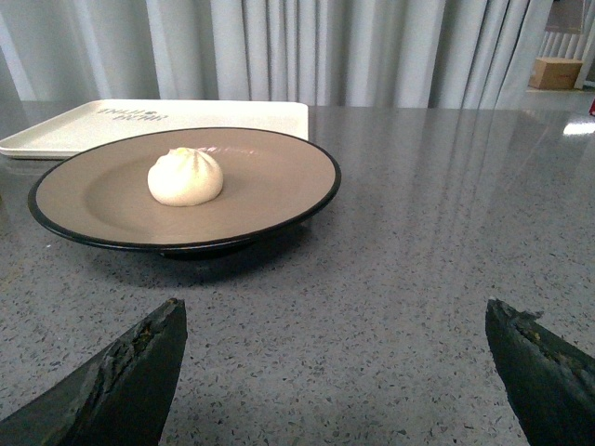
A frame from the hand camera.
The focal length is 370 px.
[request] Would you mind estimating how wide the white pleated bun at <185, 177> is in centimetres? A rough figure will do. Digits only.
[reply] 6
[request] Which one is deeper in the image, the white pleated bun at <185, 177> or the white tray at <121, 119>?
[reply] white tray
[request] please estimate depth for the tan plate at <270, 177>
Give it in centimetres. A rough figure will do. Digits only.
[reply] 33
